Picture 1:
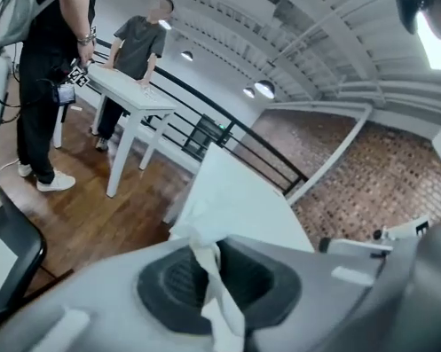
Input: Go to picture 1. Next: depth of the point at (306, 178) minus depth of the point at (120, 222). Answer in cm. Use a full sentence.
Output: Relative to the point at (120, 222), the point at (306, 178) is further back by 122.0 cm.
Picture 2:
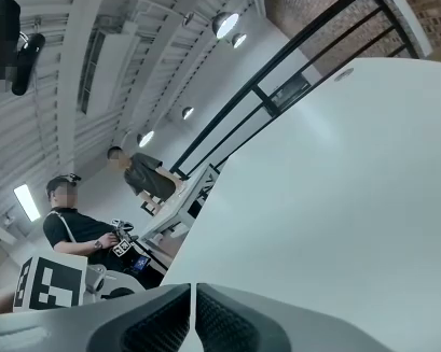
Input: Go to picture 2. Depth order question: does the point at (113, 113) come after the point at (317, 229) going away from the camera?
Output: yes
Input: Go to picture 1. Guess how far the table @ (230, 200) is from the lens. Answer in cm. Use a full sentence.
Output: Along the camera's viewing axis, the table @ (230, 200) is 40.0 cm out.
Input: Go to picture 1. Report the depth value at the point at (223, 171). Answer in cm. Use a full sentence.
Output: In camera coordinates, the point at (223, 171) has a depth of 52.9 cm.
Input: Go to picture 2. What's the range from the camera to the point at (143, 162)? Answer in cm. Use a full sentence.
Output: The point at (143, 162) has a depth from the camera of 148.1 cm.
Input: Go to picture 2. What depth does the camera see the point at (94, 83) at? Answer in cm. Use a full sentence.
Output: The point at (94, 83) is at a depth of 175.5 cm.
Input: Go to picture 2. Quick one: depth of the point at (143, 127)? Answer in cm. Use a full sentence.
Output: The estimated depth of the point at (143, 127) from the camera is 523.0 cm.
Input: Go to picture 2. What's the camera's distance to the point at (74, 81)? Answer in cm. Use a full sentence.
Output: The z-distance from the camera to the point at (74, 81) is 143.1 cm.
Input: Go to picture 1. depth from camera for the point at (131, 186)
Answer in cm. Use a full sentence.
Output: Along the camera's viewing axis, the point at (131, 186) is 101.2 cm out.
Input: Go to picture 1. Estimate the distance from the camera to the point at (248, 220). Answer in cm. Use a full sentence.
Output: The distance from the camera to the point at (248, 220) is 37.4 cm.
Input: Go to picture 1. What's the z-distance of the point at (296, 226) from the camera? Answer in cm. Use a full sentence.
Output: The point at (296, 226) appears at a camera distance of 57.7 cm.
